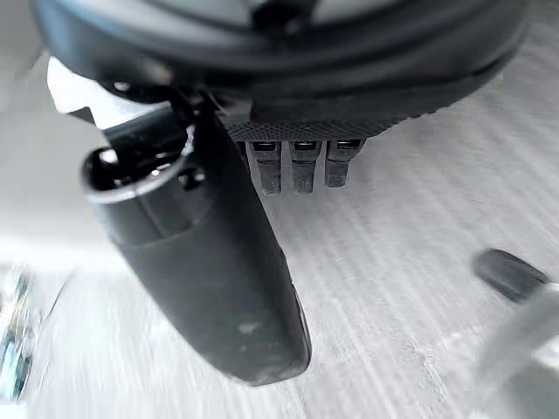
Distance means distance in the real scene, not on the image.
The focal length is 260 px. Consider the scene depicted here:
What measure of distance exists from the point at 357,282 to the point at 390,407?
0.827 feet

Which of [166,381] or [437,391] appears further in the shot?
[166,381]

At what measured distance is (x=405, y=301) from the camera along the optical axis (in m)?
0.551

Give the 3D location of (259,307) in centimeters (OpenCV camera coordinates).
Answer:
(-0.6, 2.2, 6.2)

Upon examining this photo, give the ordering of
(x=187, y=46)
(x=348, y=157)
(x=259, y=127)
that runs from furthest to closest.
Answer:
(x=348, y=157), (x=259, y=127), (x=187, y=46)

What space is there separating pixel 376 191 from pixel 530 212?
0.275 m

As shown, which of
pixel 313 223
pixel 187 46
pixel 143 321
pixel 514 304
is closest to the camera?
pixel 187 46

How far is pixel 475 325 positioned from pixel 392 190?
302mm

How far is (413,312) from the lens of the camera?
1.775 ft

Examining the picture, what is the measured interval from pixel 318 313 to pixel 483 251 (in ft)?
1.208

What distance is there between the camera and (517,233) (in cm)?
47.9

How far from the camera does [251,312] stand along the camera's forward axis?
0.061 m

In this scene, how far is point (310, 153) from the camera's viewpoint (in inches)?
5.63

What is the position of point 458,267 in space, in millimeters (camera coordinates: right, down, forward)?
(344, 104, 515)

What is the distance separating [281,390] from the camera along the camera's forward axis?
25.79 inches

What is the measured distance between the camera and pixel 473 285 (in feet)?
1.638

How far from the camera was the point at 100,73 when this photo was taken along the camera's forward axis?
4.3cm

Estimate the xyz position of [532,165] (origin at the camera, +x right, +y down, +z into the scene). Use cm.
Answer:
(46.3, -9.1, 48.2)

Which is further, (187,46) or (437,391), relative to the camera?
(437,391)

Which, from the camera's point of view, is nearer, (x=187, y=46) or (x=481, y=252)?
(x=187, y=46)

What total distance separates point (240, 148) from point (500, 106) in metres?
0.633

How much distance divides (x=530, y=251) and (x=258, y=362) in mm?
598

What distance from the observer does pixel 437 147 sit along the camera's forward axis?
55.9 cm
